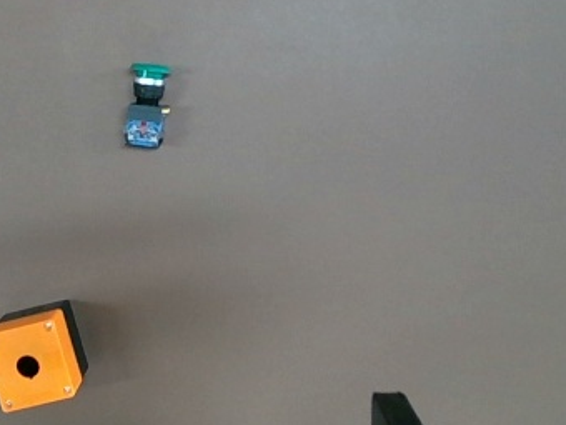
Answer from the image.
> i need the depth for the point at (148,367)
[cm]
66.7 centimeters.
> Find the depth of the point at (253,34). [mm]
Close to 612 millimeters.
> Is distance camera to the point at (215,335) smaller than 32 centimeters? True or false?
false
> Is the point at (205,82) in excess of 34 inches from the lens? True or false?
false
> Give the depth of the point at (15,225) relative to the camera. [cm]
It's 62.8 centimeters away.
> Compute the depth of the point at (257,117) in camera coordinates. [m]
0.628 meters.
